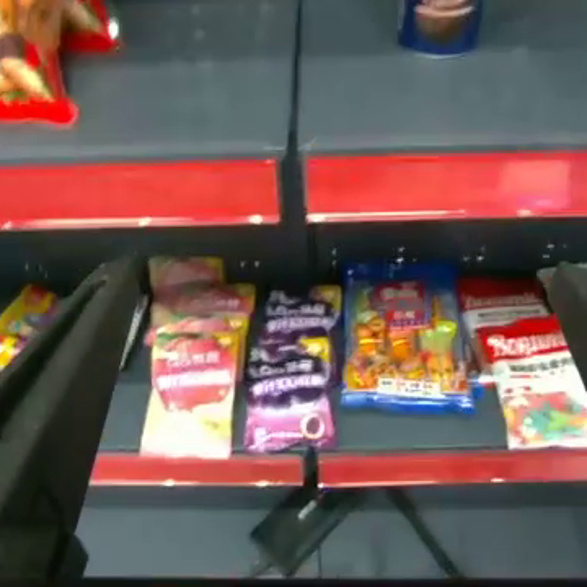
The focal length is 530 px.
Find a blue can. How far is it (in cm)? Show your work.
Position in the image: (455, 38)
Edge pixels: (400, 27), (478, 27)
Size in the image = 478 - 400 = 78 px
Physical size ≈ 5.8 cm
Distance from the camera = focal length × physical size / size in the image = 530 × 5.8 / 78 = 39.4 cm
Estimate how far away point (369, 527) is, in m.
0.924
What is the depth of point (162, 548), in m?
0.917
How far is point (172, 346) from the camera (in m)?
0.685
